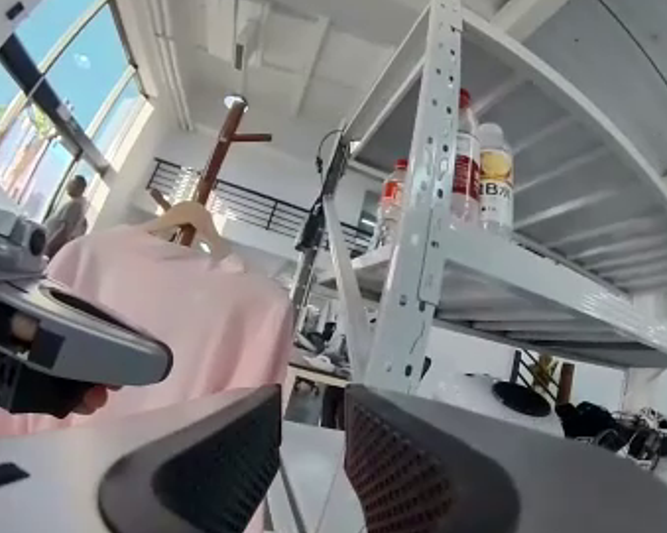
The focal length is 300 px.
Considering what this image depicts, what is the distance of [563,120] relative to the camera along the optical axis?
532 mm

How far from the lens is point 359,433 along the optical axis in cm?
10.4

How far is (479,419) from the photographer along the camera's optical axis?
0.08 meters

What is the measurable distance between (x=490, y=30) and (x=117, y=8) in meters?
5.05

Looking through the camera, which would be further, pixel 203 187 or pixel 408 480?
pixel 203 187

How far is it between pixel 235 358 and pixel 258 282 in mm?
149

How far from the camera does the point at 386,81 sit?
2.110ft

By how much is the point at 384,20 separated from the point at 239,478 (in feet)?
5.15

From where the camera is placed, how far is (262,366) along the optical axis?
0.53 m

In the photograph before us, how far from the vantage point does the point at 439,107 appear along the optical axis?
0.32 metres

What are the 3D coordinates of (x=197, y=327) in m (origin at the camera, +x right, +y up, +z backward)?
(-0.240, -0.113, -0.498)

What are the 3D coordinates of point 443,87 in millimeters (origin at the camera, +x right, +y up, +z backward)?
(145, 226, -330)

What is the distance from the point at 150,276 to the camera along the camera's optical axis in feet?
1.58

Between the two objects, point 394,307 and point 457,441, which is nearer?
point 457,441

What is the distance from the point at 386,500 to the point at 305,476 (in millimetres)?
562

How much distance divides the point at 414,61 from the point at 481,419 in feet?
2.31

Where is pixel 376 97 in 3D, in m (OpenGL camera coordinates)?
(0.120, 0.444, -0.705)

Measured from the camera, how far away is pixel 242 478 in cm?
8.2

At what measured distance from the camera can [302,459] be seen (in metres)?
0.61

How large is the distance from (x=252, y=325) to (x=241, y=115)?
1.479ft

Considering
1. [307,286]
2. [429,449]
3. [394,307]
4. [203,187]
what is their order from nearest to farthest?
[429,449] → [394,307] → [203,187] → [307,286]

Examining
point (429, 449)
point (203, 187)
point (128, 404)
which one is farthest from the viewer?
point (203, 187)
